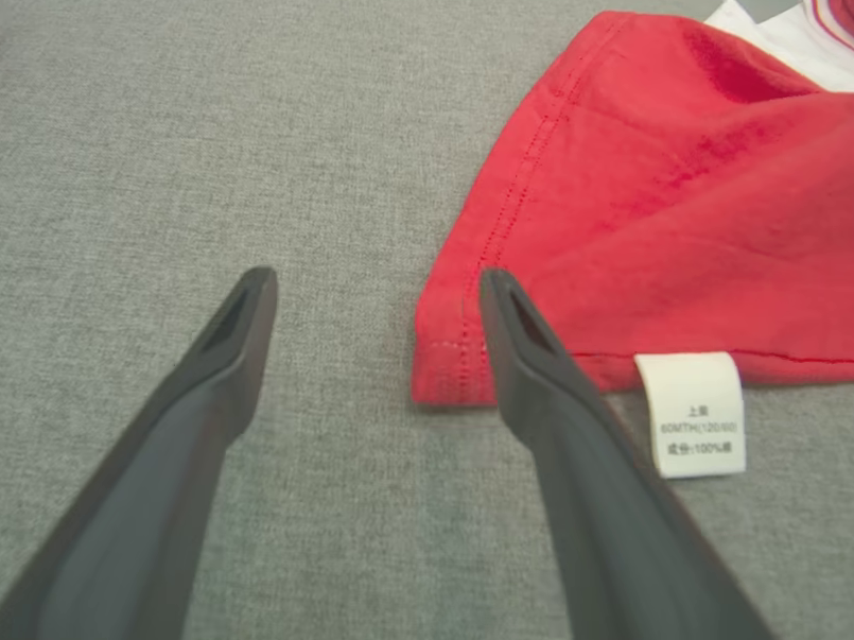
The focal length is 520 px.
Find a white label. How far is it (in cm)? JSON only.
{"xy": [692, 413], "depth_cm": 13.2}
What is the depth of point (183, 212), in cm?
16.4
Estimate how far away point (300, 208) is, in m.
0.170
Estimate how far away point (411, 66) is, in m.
0.228
